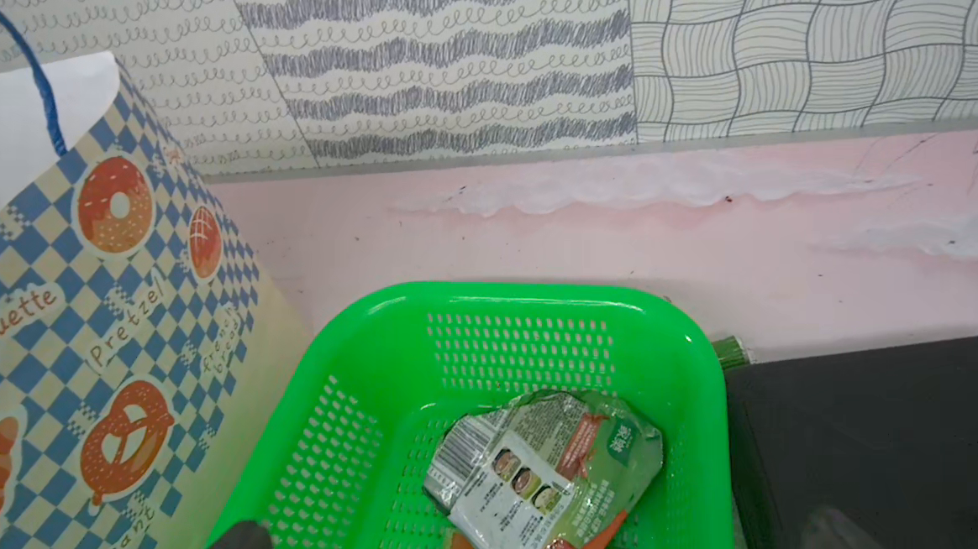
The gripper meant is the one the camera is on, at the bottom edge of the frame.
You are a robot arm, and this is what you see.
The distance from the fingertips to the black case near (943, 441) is 30 cm.
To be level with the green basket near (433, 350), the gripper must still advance 27 cm.
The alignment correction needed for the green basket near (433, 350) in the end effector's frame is 7 cm left and 18 cm down.
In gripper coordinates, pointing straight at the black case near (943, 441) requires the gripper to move down.
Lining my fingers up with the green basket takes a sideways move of 7 cm left.
